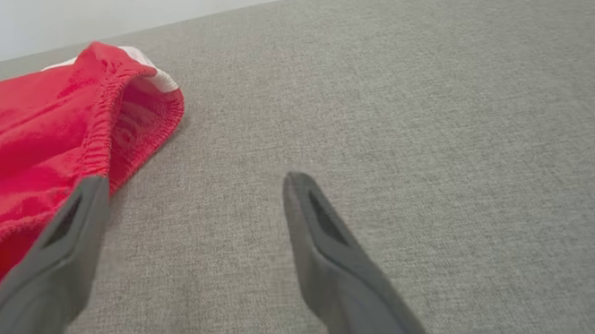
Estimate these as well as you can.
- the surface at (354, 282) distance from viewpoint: 8.1 cm
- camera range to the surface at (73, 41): 57.6 cm
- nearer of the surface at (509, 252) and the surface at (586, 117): The surface at (509, 252)
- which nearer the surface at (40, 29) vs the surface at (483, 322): The surface at (483, 322)
